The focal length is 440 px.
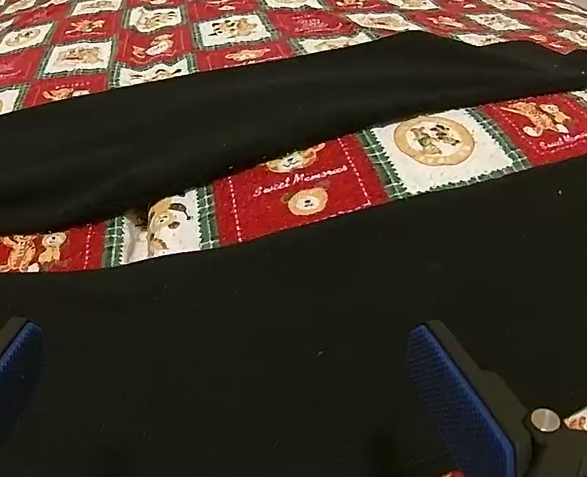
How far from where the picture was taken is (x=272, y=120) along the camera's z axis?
27.7cm

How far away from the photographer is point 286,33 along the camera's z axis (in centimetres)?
44.2

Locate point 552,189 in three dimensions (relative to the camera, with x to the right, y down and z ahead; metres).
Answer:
(0.150, -0.024, 0.221)

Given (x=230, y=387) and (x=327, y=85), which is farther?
(x=327, y=85)

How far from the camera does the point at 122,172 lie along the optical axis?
0.872 ft

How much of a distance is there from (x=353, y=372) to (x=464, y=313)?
0.057 m

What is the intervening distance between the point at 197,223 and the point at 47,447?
143 millimetres

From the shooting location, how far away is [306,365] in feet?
0.591

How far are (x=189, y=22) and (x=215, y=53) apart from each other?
114 mm

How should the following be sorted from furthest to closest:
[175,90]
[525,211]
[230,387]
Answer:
[175,90]
[525,211]
[230,387]

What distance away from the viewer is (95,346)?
18.7 centimetres

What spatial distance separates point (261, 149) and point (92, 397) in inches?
6.71

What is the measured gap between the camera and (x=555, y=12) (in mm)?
577

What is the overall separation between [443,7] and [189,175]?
19.75 inches

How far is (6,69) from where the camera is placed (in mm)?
400

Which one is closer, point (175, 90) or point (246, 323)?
point (246, 323)

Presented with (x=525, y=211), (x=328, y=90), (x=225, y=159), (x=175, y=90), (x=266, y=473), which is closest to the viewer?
(x=266, y=473)

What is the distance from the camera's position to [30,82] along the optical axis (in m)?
0.379

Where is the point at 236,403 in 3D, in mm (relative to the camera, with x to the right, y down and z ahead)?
(-22, 68, 171)

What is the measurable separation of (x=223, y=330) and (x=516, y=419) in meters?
0.139

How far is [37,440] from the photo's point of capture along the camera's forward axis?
6.12 inches

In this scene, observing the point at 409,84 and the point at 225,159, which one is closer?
the point at 225,159

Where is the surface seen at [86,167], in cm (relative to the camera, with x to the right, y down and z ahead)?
(-13.6, -4.6, 26.8)
